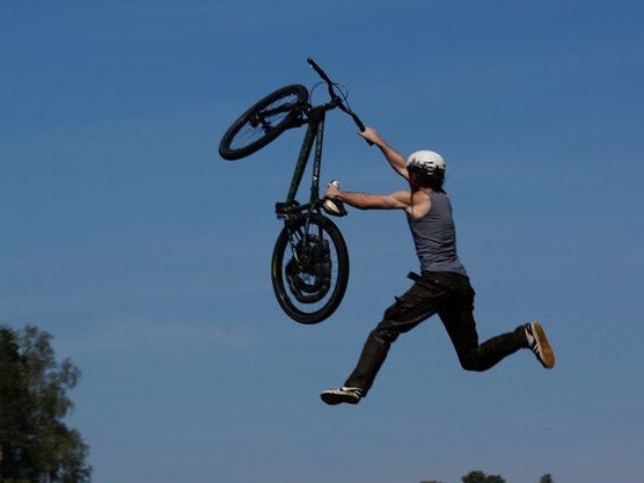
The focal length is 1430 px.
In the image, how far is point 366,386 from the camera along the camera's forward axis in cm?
1462

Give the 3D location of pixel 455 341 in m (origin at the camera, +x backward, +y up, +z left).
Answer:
(-15.16, -1.06, -1.43)

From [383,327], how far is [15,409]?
63231 millimetres

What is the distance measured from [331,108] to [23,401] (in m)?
62.0

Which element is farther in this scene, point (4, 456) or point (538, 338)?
point (4, 456)

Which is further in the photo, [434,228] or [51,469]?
[51,469]

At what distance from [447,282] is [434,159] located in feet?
4.18

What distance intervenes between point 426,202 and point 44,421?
210 feet

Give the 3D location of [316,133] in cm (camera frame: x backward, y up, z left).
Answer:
(-1613, 122, 6)

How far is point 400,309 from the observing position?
14819 mm

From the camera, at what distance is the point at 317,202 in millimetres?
15600

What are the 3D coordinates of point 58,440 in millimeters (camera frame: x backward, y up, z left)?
(-75473, -10500, 13878)

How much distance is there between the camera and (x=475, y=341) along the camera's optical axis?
15150mm

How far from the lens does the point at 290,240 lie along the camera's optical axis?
53.2 feet

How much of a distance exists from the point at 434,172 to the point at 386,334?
177 cm

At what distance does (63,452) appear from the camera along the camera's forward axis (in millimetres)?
75082

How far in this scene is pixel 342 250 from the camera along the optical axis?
50.6 feet

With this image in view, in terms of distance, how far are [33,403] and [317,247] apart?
205 feet

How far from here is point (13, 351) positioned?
77.2 meters

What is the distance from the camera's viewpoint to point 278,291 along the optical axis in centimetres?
1633

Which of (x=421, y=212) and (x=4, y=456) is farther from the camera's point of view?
(x=4, y=456)
